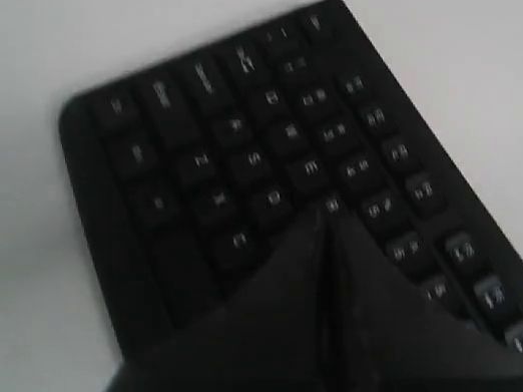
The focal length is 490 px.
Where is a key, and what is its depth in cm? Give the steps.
Position in the image: (172, 119)
Endpoints: (152, 118), (184, 101)
Size in pixels = √((184 − 152)² + (118 − 101)²) = 36 px
True size ≈ 1.5 cm
Depth = focal length × true size ÷ size in pixels = 490 × 1.5 ÷ 36 = 20.4 cm
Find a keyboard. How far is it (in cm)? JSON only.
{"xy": [196, 154], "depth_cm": 20.1}
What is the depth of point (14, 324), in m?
0.188
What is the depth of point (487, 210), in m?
0.198
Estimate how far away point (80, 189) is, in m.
0.199
